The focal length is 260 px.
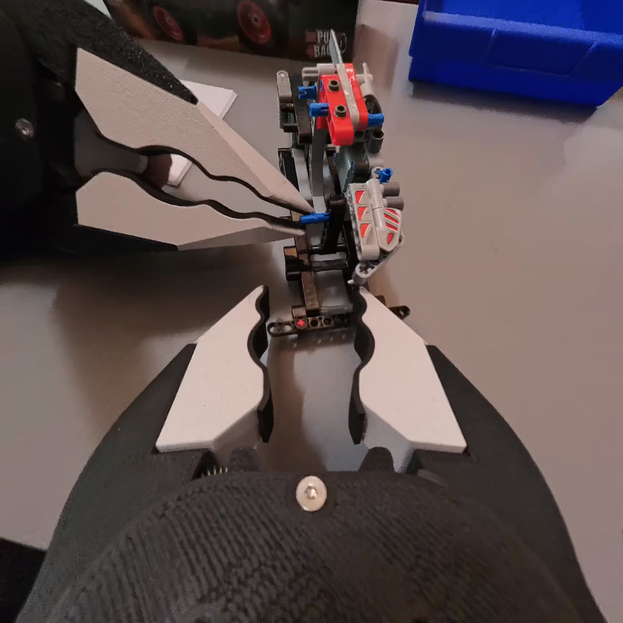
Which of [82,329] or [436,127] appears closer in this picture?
[82,329]

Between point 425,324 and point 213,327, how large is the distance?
137mm

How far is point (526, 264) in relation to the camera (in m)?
0.19

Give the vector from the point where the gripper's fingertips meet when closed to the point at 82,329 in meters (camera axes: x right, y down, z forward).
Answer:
(-0.150, 0.026, 0.019)

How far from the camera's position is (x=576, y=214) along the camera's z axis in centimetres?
20.9

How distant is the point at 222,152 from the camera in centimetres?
11.4

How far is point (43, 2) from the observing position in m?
0.09

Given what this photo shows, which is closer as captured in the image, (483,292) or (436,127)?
(483,292)

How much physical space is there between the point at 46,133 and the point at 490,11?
1.575ft

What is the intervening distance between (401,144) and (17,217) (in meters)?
0.27

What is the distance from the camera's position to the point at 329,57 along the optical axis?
271mm

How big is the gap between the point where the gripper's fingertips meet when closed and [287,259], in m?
0.02

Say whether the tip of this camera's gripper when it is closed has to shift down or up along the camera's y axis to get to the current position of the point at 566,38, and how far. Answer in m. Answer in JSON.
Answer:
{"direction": "up", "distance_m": 0.202}

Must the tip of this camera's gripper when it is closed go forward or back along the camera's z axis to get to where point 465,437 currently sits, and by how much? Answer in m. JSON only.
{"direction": "back", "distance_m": 0.089}

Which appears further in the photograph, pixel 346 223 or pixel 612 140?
pixel 612 140

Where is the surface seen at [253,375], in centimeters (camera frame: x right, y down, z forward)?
(-1.8, 1.9, 7.9)

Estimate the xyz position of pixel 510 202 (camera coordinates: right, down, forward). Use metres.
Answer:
(0.163, -0.089, 0.213)

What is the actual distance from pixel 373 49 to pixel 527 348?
1.126 feet

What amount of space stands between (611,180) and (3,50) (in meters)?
0.38

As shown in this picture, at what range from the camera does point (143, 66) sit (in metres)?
0.10

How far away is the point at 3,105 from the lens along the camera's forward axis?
0.311 ft

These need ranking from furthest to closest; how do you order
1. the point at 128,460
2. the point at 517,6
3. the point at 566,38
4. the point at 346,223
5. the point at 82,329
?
the point at 517,6
the point at 566,38
the point at 82,329
the point at 346,223
the point at 128,460

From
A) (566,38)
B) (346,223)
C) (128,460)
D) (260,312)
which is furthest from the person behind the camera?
(566,38)

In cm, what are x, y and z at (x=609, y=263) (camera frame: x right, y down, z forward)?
(22.0, -3.6, 19.3)

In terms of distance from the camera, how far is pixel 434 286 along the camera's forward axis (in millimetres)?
186

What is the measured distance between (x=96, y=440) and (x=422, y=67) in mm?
401

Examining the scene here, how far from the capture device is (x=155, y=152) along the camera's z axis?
0.12m
